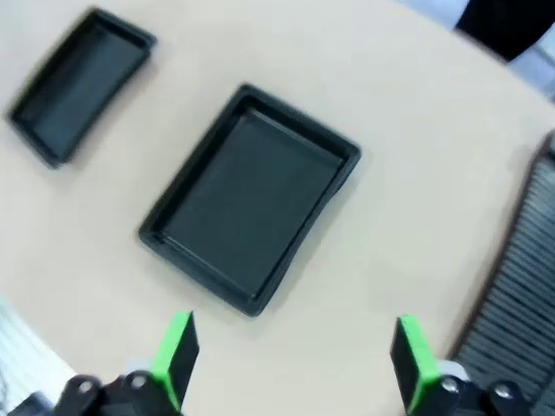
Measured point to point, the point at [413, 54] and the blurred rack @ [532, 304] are 31 centimeters apart.
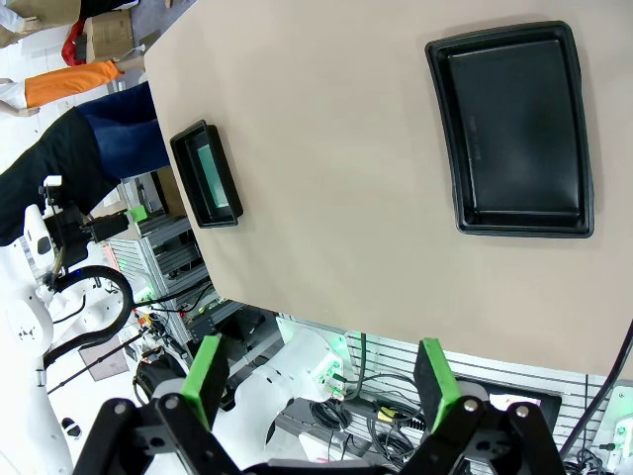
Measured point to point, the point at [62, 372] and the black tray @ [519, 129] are 306 centimeters apart.
